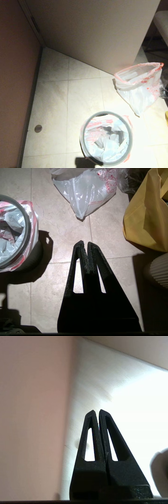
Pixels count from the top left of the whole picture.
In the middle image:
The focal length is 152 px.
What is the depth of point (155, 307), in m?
0.626
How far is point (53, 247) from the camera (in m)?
0.722
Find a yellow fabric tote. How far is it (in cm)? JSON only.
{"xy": [149, 219], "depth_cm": 55.6}
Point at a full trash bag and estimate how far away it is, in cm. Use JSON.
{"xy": [85, 189], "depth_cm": 68.0}
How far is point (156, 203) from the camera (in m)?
0.446
